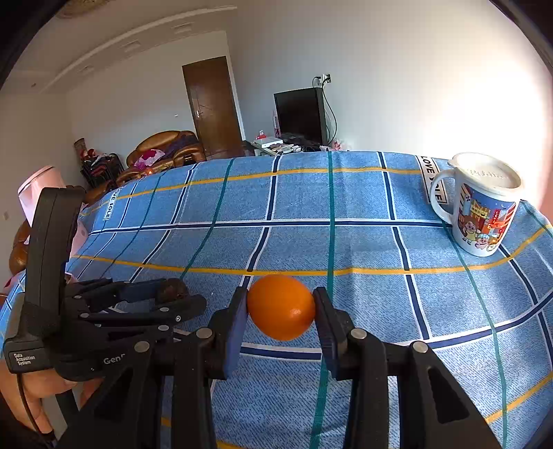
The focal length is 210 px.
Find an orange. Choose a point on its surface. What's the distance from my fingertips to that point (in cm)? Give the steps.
Where the fingertips would meet: pixel (281, 296), depth ≈ 12.9 cm
Orange: pixel (281, 304), depth ≈ 10.1 cm
Ahead = object depth - fingertip depth = 10.1 - 12.9 = -2.8 cm
Right of the fingertips ≈ 0.0 cm
Down from the fingertips ≈ -0.4 cm
Total distance = sqrt(ahead^2 + right^2 + down^2) = sqrt((-2.8)^2 + 0.0^2 + (-0.4)^2) = 2.8 cm
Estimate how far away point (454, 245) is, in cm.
18.7
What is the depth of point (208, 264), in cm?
22.4
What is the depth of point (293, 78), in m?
1.58
